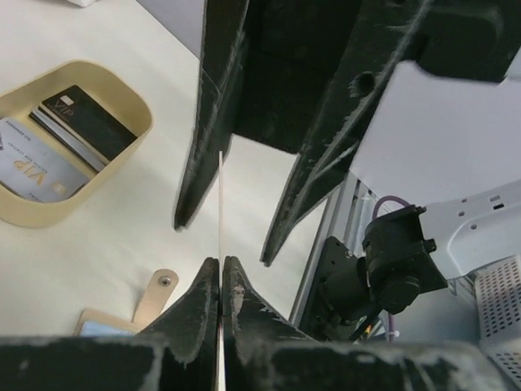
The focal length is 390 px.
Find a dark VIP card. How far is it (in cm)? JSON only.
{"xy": [71, 103], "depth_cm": 38.4}
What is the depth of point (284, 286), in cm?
45.2
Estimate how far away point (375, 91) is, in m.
0.152
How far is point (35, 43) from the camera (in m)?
0.417
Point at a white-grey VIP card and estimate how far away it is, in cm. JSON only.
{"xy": [5, 148], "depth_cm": 31.3}
